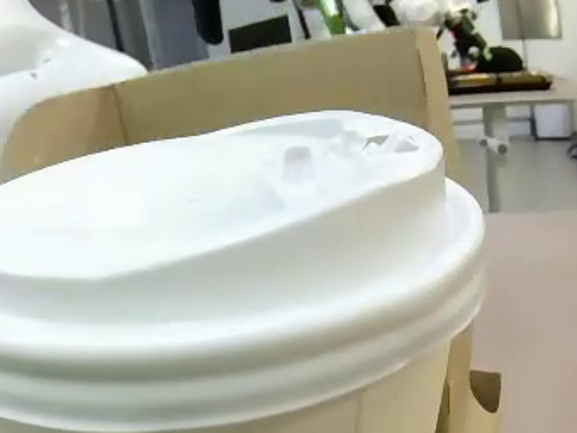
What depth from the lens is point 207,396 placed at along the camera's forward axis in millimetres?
59

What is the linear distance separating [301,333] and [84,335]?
0.02 m

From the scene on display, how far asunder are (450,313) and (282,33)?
116.17 inches

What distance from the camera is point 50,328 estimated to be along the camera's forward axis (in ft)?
0.20

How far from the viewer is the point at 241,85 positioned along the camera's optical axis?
0.15 m

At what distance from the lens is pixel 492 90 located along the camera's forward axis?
1.88m

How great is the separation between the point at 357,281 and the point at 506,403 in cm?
34.3

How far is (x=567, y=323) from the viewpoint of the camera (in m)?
0.45

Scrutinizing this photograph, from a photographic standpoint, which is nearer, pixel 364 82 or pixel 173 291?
pixel 173 291

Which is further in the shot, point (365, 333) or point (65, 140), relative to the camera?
point (65, 140)

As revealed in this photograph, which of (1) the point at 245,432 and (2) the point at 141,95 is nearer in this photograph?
(1) the point at 245,432

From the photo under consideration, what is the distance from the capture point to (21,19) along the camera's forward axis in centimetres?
62.8

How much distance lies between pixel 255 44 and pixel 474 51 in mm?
1285

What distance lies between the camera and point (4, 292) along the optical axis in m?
0.06

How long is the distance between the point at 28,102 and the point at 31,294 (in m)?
0.56

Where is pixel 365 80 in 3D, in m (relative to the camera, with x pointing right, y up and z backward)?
(0.019, 0.033, -0.149)

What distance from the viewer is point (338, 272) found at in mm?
65

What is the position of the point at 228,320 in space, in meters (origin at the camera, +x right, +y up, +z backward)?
(-0.006, -0.010, -0.061)

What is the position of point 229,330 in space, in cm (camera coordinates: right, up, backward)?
(-0.6, -1.1, -5.9)

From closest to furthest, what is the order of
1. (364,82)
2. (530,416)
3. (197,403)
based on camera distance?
(197,403) < (364,82) < (530,416)

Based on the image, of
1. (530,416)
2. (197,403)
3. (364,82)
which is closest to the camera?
(197,403)

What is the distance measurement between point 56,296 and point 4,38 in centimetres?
65.2

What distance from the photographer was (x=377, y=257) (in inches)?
2.67
